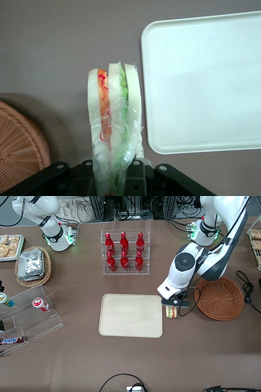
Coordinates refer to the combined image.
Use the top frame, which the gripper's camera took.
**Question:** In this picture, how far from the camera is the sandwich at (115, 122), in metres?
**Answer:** 0.13 m

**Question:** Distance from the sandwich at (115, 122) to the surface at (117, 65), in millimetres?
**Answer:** 71 mm

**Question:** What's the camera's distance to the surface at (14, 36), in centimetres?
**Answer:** 33 cm

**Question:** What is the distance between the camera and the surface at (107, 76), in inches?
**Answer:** 6 in

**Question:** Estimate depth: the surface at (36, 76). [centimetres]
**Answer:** 33 cm

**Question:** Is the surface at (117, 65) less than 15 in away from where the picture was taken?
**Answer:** yes

